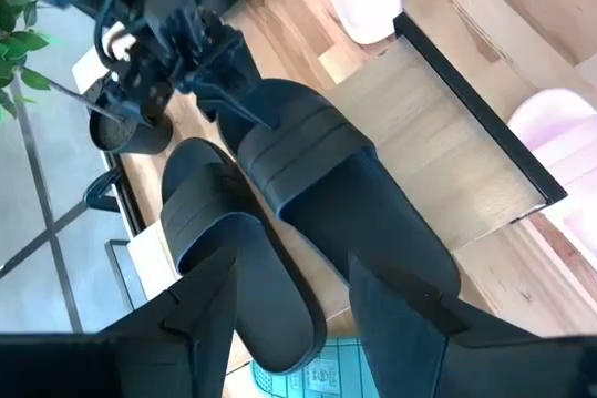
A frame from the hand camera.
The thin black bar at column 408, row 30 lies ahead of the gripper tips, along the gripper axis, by 285 millimetres.
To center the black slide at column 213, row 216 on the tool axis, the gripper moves 60 millimetres to the left and 71 millimetres down.
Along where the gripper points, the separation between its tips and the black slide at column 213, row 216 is 211 millimetres.
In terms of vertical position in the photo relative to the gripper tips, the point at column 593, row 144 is further up.
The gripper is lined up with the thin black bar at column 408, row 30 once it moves 126 millimetres to the right and 93 millimetres up.
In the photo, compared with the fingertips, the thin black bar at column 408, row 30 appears higher.
